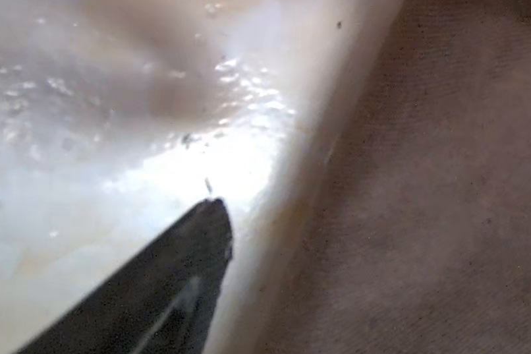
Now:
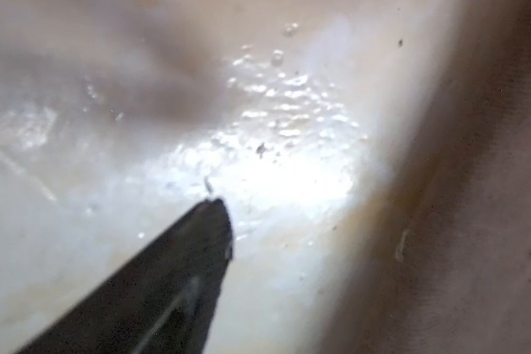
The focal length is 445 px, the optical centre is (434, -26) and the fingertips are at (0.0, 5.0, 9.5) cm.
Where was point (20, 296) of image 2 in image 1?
out of view
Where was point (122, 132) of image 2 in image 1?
[27, 124]
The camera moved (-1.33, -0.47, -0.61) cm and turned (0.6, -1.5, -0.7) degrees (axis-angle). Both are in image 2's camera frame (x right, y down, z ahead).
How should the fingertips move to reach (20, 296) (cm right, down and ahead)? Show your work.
Match in image 1: out of view, so can't triangulate
Depth ≈ 10.4 cm
Right of the camera ≈ -9.7 cm
Down from the camera ≈ 7.1 cm
From the fingertips = (right, down, depth) - fingertips = (-9.7, 7.1, 10.4) - (0.0, 5.0, 9.5) = (-9.7, 2.1, 0.9) cm
Between the fingers? no
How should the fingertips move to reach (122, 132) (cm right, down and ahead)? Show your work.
Match in image 1: (27, 124)
Lens distortion: small
Corrected for the turn = (27, 124) rotated by (-0.6, 1.5, 0.7) degrees = (45, 121)
Parallax in x = 45 - 122 = -77 px
Pixels from centre = 45 - 434 = -389 px
Depth = (focal length * move right - pixels from centre * move ahead) / parallax = (445 * (-1.33) - (-389) * (-0.61)) / (-77) = (-591.85 - 237.29) / (-77) = -829.14 / (-77) = 10.8 cm
Right of the camera ≈ -7.6 cm
Down from the camera ≈ 3.6 cm
From the fingertips = (right, down, depth) - fingertips = (-7.6, 3.6, 10.8) - (0.0, 5.0, 9.5) = (-7.6, -1.4, 1.3) cm
Between the fingers? no
